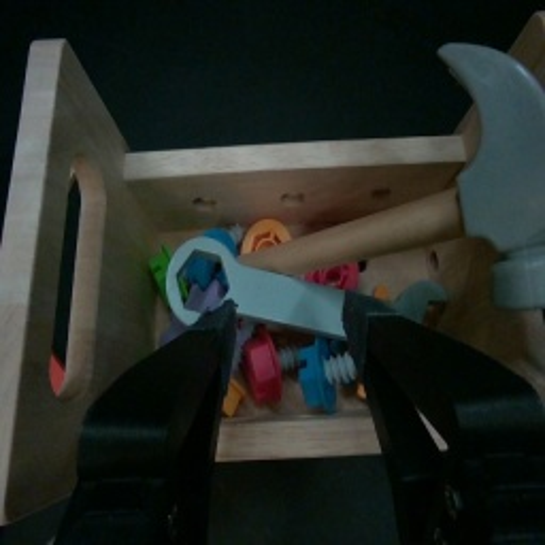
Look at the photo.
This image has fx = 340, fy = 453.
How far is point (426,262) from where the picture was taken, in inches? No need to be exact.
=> around 9 inches
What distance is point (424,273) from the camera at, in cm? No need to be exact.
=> around 24 centimeters
